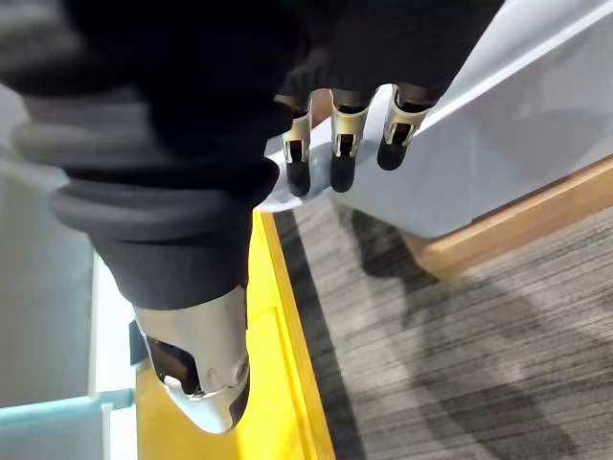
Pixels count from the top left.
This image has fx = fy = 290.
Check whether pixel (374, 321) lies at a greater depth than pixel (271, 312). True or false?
True.

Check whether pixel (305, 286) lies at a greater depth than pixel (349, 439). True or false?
True.

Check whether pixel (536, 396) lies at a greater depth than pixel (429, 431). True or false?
False.

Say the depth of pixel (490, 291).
~51.2 cm.

